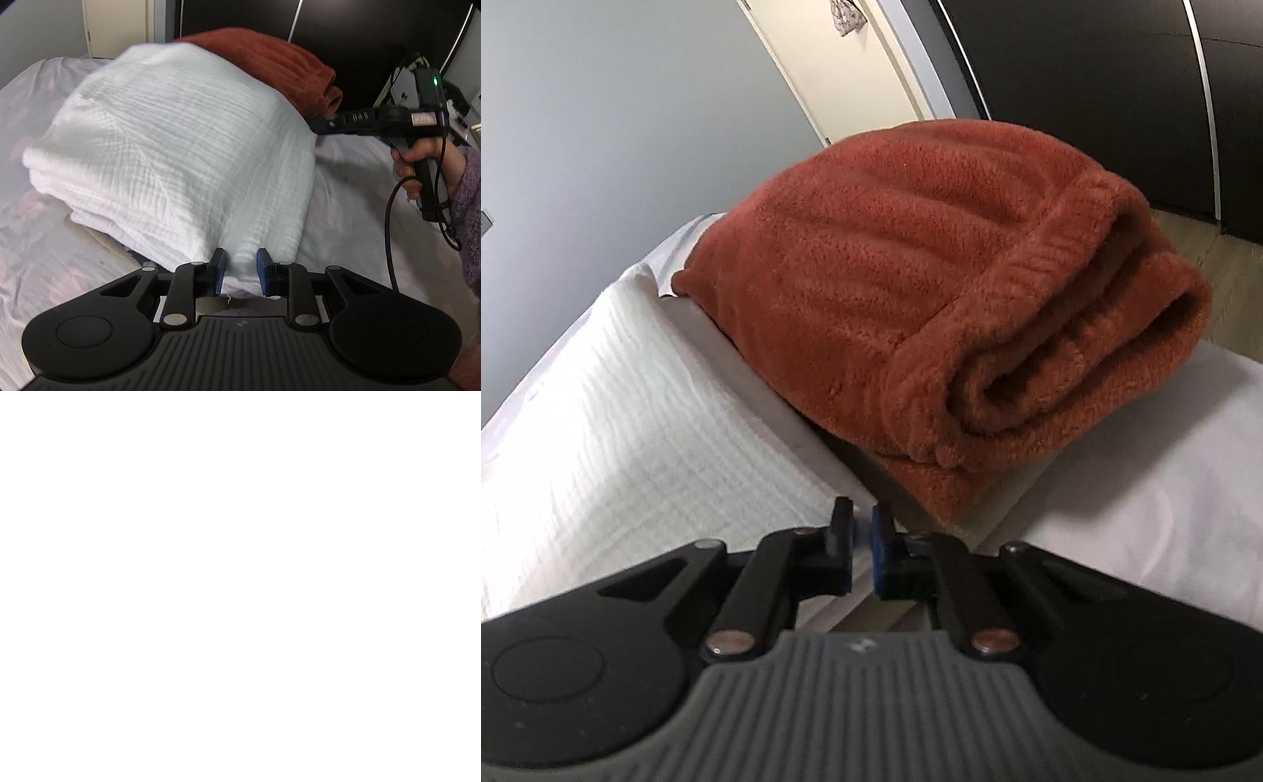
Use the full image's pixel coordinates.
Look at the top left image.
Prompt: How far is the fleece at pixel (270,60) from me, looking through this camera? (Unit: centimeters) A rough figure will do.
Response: 32 centimeters.

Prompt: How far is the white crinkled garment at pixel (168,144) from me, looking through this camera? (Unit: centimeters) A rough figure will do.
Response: 17 centimeters.

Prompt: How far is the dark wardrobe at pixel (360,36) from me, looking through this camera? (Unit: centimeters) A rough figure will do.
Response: 83 centimeters.

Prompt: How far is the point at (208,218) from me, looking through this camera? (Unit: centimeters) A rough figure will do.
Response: 15 centimeters.

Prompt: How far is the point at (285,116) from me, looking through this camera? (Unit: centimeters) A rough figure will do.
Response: 22 centimeters.

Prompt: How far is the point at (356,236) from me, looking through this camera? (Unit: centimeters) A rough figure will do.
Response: 32 centimeters.

